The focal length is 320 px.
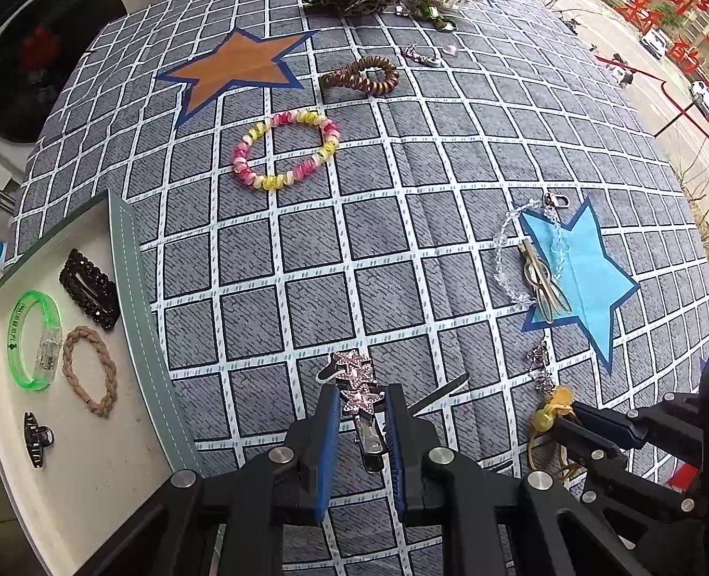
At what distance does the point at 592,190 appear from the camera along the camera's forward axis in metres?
0.212

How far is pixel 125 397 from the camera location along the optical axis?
0.154 m

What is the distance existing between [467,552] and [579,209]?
255 millimetres

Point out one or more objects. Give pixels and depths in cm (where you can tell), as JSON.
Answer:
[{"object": "braided band", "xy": [89, 372]}, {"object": "tray", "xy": [146, 352], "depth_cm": 14.7}, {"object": "green bangle", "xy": [35, 338]}, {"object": "checked cloth", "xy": [412, 247], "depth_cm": 18.7}, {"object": "star hair clip", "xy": [357, 388], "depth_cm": 13.5}]

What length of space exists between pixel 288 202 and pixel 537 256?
168 mm

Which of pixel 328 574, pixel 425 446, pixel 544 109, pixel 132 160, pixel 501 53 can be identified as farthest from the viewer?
pixel 501 53

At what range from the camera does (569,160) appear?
0.219 meters

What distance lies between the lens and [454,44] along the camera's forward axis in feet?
0.819

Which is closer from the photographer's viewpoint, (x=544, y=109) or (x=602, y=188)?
(x=602, y=188)

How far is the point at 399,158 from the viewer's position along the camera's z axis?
0.204 m

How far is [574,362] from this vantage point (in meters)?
0.174

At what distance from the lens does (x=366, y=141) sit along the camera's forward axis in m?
0.207

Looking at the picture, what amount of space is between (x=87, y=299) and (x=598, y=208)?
1.299ft

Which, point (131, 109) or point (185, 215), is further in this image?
point (131, 109)

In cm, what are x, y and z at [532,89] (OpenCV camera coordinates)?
(17.4, -20.3, 24.0)

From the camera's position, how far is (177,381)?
16.3 centimetres

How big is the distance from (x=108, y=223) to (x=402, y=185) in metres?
0.209

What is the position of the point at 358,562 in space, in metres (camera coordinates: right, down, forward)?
(0.001, 0.162, 0.139)
